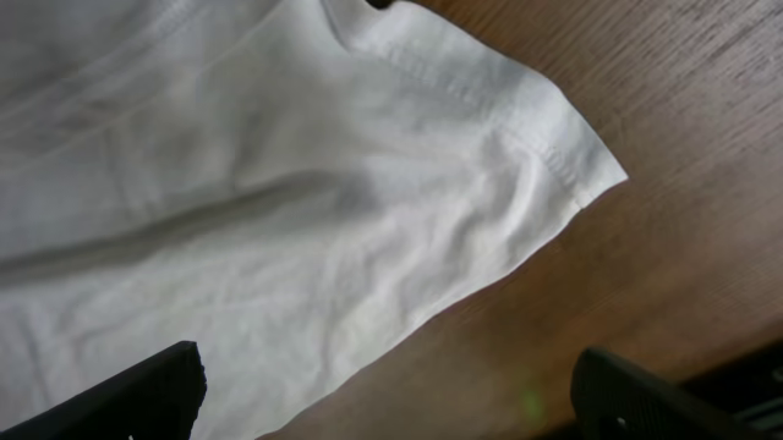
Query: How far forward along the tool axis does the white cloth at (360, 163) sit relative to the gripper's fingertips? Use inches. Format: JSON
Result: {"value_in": 3.1}
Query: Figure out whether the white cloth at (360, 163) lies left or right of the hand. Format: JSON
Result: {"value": "left"}
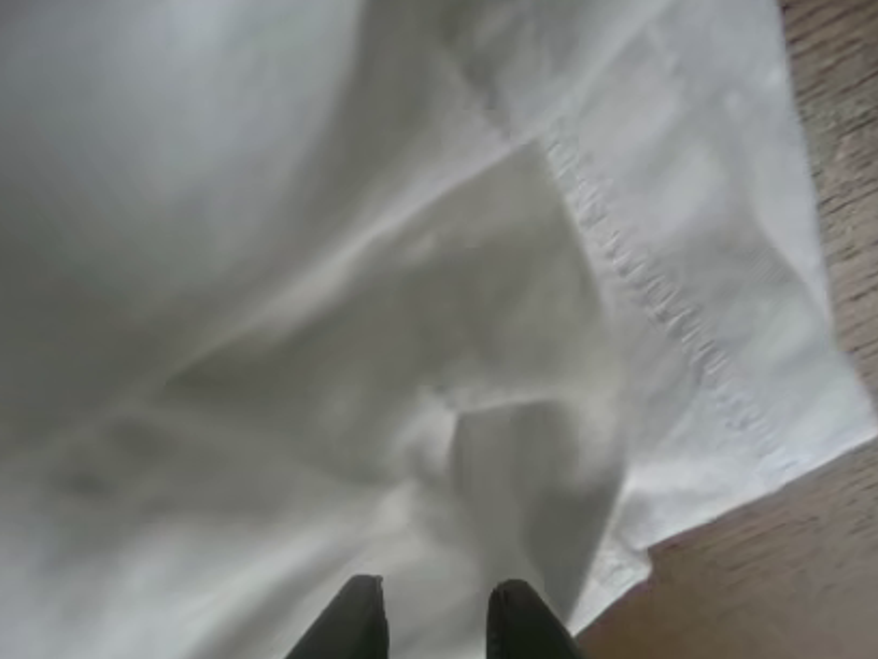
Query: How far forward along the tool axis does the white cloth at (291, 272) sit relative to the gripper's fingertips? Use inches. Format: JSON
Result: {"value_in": 0.7}
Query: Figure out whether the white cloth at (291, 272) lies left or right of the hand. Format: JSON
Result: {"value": "left"}
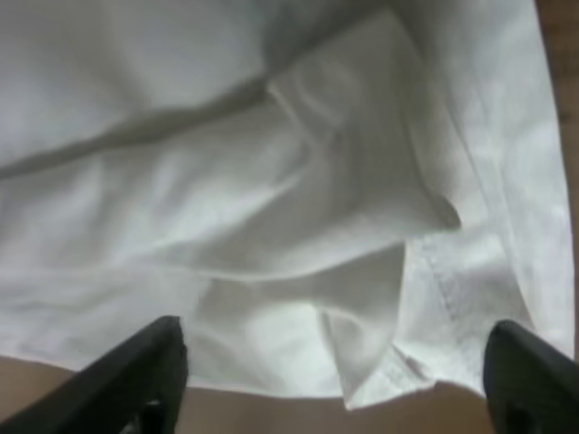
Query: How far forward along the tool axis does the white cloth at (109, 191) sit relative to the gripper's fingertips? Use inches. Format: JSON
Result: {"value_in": 1.8}
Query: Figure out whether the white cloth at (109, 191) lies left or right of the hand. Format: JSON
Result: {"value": "left"}
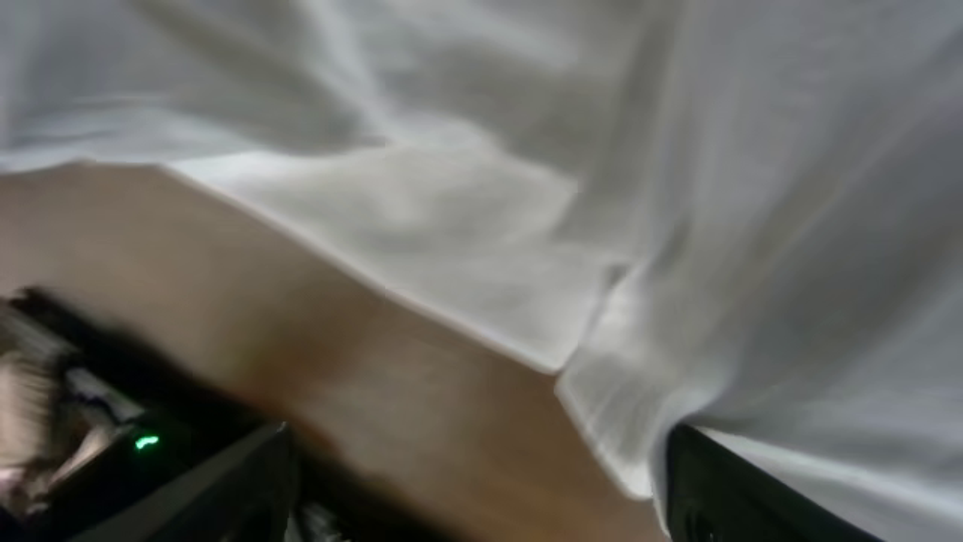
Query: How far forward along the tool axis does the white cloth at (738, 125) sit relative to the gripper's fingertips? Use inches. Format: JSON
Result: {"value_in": 0.8}
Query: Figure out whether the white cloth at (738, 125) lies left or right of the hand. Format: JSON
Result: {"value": "right"}
